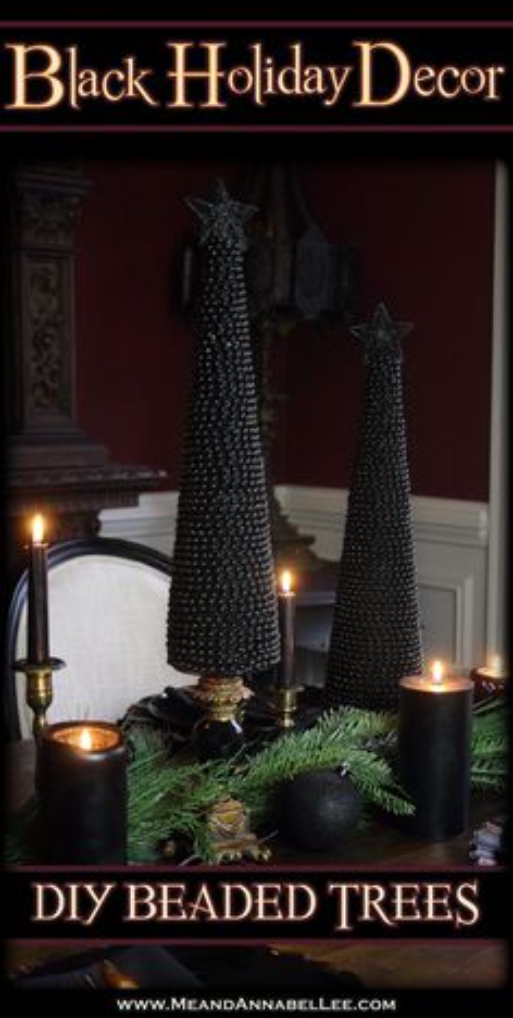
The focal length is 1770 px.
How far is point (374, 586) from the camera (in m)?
2.160
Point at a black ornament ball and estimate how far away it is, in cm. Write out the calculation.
Location: (320, 810)
Endpoints: (301, 847), (338, 771)
Span in the image = sqrt((338 - 301)**2 + (847 - 771)**2) = 85 px
Actual span ~ 9.1 cm
Depth = focal length * actual span / span in the image = 1770 * 9.1 / 85 = 189.5 cm
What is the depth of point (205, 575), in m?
1.919
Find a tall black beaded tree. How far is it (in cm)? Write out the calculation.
Location: (224, 486)
Endpoints: (220, 181), (224, 716)
Span in the image = sqrt((224 - 220)**2 + (716 - 181)**2) = 535 px
Actual span ~ 58.3 cm
Depth = focal length * actual span / span in the image = 1770 * 58.3 / 535 = 192.9 cm
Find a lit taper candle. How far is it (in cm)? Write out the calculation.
Location: (38, 594)
Endpoints: (38, 514), (38, 662)
Span in the image = 662 - 514 = 148 px
Actual span ~ 16.6 cm
Depth = focal length * actual span / span in the image = 1770 * 16.6 / 148 = 198.5 cm
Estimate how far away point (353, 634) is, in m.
2.160
